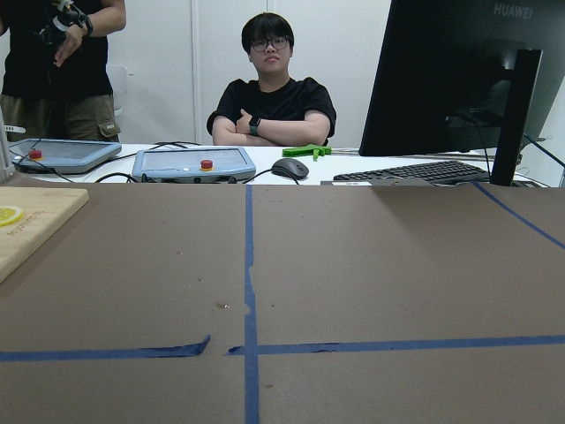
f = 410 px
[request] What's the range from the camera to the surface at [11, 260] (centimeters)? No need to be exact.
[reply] About 40 cm
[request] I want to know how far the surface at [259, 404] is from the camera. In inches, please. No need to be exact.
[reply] About 11 in
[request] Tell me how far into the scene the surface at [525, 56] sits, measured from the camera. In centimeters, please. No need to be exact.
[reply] About 71 cm
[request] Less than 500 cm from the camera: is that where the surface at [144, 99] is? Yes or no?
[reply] Yes
